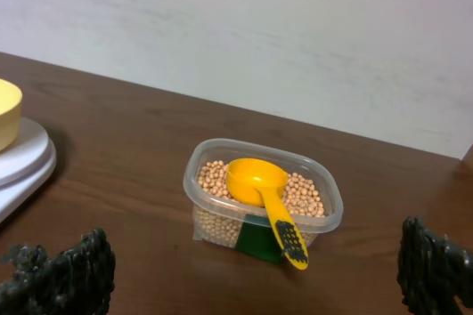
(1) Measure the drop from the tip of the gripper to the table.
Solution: 162 mm
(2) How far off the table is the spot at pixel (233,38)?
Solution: 133 mm
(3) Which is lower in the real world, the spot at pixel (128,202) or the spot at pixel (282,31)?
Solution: the spot at pixel (128,202)
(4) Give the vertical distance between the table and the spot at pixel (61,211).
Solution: 0 mm
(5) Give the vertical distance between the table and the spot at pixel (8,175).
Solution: 35 mm
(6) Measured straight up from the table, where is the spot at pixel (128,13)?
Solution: 131 mm
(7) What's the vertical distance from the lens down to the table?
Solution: 239 mm
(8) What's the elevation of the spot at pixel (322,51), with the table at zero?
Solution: 149 mm
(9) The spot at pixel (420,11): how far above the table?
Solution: 259 mm
